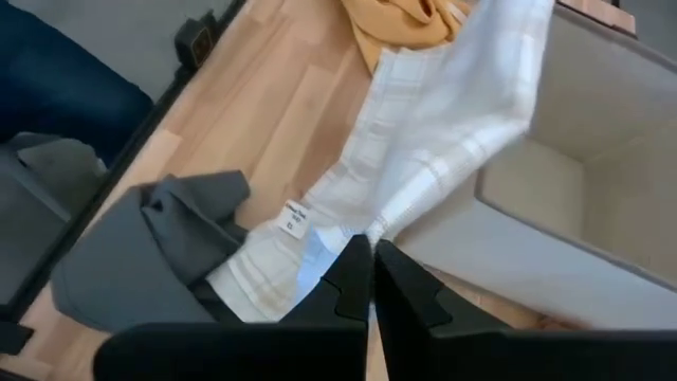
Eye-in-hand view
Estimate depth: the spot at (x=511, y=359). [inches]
Approximately 1.4 in
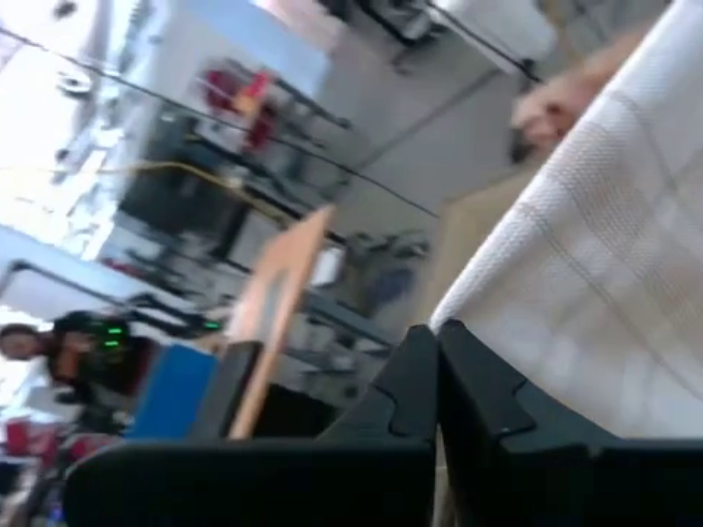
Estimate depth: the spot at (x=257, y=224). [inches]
Approximately 105.9 in
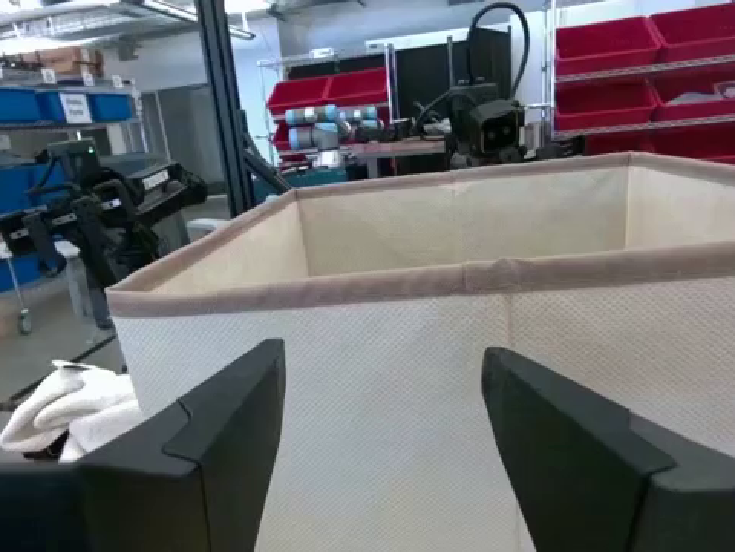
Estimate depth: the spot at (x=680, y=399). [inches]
Approximately 6.6 in
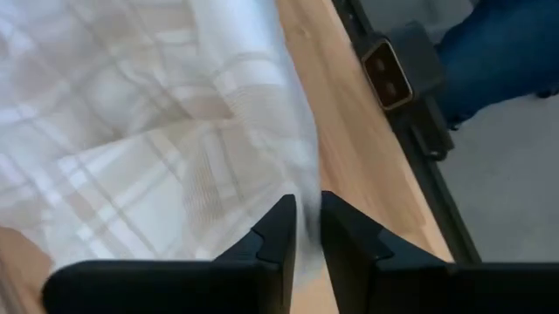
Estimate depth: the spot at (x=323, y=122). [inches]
Approximately 9.2 in
